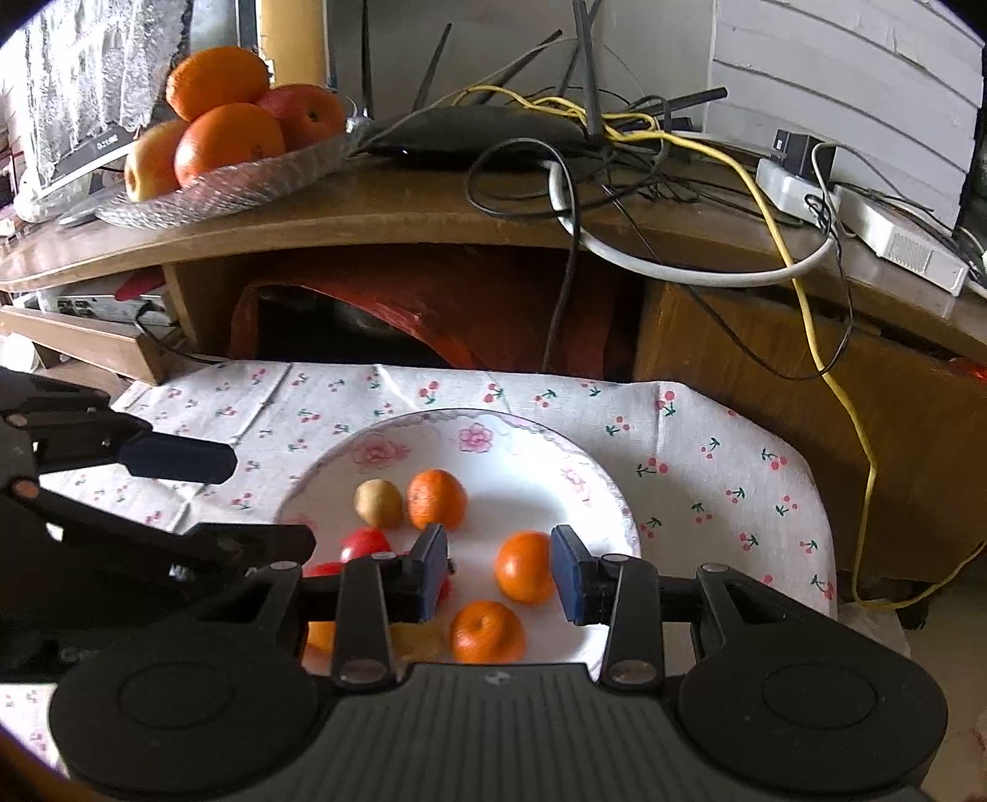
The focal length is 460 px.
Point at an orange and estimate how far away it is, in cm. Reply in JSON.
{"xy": [525, 566], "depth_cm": 19.7}
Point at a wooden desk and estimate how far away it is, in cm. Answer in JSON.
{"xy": [431, 223], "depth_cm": 24.5}
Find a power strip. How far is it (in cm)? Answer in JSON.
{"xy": [863, 223], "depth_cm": 28.1}
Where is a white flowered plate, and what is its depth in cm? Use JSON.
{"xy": [431, 432], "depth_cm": 26.6}
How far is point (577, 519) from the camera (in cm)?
23.3
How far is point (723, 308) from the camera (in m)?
0.24
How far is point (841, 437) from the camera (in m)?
0.26
